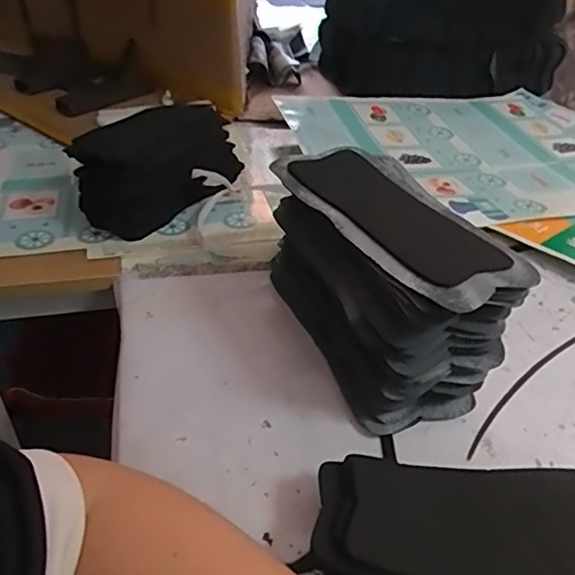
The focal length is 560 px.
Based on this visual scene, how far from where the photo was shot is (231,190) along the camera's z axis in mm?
692

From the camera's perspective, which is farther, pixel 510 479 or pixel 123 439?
pixel 123 439

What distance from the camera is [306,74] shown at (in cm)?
108.0

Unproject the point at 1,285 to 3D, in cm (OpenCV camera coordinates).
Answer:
(-29.6, -0.2, 58.0)

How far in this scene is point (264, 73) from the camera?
1037 millimetres

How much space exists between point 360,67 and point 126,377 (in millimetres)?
766

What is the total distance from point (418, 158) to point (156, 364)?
508mm

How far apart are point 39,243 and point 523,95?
85.4cm

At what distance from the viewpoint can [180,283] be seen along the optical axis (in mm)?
577

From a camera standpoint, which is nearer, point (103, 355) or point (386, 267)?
point (386, 267)

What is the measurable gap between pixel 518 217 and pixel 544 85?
505 millimetres

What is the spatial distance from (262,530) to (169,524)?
0.094 meters

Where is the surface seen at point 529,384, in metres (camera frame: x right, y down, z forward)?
(0.207, 0.083, 0.480)

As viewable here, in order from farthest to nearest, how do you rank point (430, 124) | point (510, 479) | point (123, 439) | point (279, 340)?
point (430, 124) > point (279, 340) > point (123, 439) > point (510, 479)

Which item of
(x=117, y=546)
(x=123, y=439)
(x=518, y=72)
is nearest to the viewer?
(x=117, y=546)

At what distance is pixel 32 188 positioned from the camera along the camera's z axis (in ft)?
2.466

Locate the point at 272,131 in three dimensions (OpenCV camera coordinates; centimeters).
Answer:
(-2.4, -25.0, 89.8)

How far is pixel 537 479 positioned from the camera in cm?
38.0

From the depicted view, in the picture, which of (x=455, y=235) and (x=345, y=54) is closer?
(x=455, y=235)

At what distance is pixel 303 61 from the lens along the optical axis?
1120 mm

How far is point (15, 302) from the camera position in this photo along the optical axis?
605mm

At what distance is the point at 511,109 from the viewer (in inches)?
37.89

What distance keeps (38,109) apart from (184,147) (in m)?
0.477
